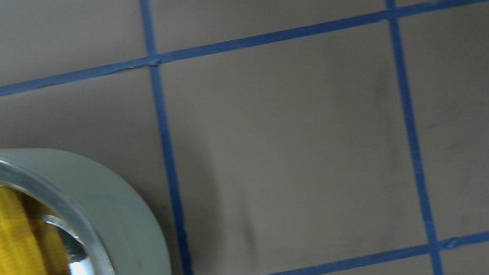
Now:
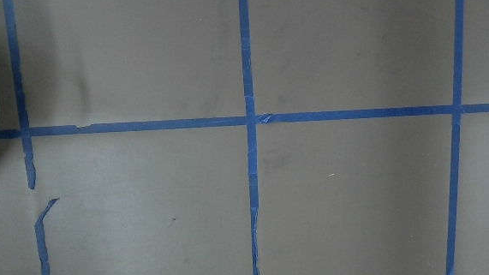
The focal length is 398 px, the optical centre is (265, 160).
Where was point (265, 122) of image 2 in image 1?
[450, 247]
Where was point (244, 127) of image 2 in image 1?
[427, 256]
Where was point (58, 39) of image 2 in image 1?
[221, 191]
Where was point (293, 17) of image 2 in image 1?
[465, 132]
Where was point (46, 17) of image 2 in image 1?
[208, 170]
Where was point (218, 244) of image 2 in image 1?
out of view
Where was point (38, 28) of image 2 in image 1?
[201, 183]
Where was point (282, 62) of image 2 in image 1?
[459, 180]
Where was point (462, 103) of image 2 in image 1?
out of view
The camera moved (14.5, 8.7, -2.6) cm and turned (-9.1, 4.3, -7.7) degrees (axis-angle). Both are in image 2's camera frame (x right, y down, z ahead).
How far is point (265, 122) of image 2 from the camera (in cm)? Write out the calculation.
In image 1: (450, 247)
Lens distortion: small
Without the rotation = (450, 247) rotated by (9.1, -4.3, 7.7) degrees = (402, 202)
Shift in x = 402 − 265 = 137 px
Pixels from centre = 402 − 265 = 137 px
Depth = (focal length × move right − pixels from centre × move ahead) ÷ shift = (398 × 14.5 − 137 × (-2.6)) ÷ 137 = (5771 − (-356.2)) ÷ 137 = 6127.2 ÷ 137 = 44.7 cm
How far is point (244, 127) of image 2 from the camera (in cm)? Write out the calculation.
In image 1: (427, 256)
Lens distortion: small
Without the rotation = (427, 256) rotated by (9.1, -4.3, 7.7) degrees = (380, 207)
Shift in x = 380 − 244 = 136 px
Pixels from centre = 380 − 265 = 115 px
Depth = (focal length × move right − pixels from centre × move ahead) ÷ shift = (398 × 14.5 − 115 × (-2.6)) ÷ 136 = (5771 − (-299)) ÷ 136 = 6070 ÷ 136 = 44.6 cm
